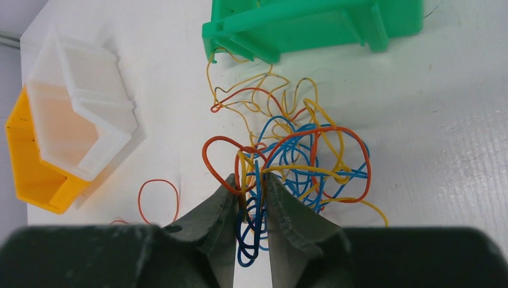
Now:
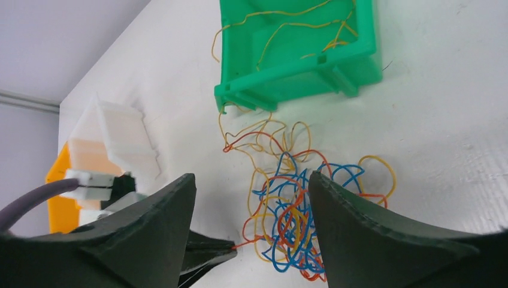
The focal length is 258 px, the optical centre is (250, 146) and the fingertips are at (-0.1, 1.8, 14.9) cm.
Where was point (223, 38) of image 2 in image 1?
out of view
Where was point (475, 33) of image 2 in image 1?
out of view
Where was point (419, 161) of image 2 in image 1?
[451, 139]
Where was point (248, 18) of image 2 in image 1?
out of view
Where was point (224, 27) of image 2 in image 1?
out of view
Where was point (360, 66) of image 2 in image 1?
[396, 9]
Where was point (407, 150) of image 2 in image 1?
[437, 124]
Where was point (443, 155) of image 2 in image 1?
[484, 134]
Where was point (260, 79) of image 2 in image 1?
[263, 18]
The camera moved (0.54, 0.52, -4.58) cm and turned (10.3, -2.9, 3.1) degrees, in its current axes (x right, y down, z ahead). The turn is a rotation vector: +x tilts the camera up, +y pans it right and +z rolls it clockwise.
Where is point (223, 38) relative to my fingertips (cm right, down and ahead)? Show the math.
Same point in image 1: out of view, so can't triangulate
Estimated depth ≈ 30.0 cm
Right of the camera ≈ -3.2 cm
Down from the camera ≈ -12.7 cm
Offset = (right, down, depth) − fingertips = (-3.2, -12.7, 30.0) − (-0.1, 1.8, 14.9) = (-3.1, -14.5, 15.1) cm
Between the fingers? no
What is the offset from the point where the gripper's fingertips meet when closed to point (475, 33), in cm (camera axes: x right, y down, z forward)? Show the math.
Same point in image 1: out of view, so can't triangulate
Estimated depth ≈ 19.0 cm
Right of the camera ≈ 17.0 cm
Down from the camera ≈ -8.5 cm
Offset = (right, down, depth) − fingertips = (17.0, -8.5, 19.0) − (-0.1, 1.8, 14.9) = (17.1, -10.3, 4.1) cm
Between the fingers? no
